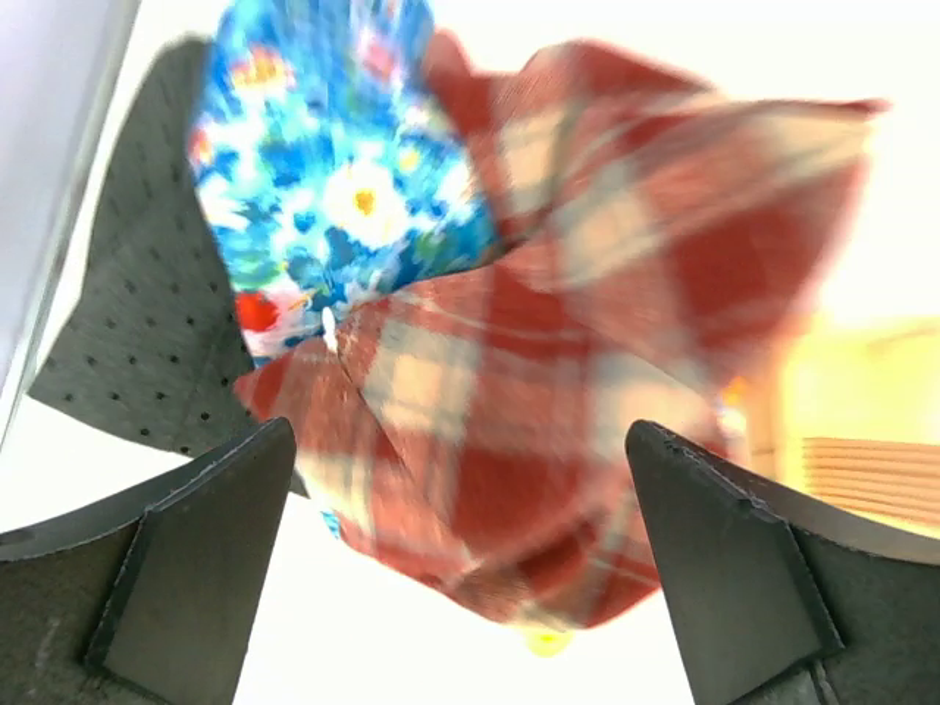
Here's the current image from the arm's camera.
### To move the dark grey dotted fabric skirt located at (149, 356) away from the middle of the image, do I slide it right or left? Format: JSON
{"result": "left"}

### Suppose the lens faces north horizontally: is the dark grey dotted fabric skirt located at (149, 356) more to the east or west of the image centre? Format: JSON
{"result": "west"}

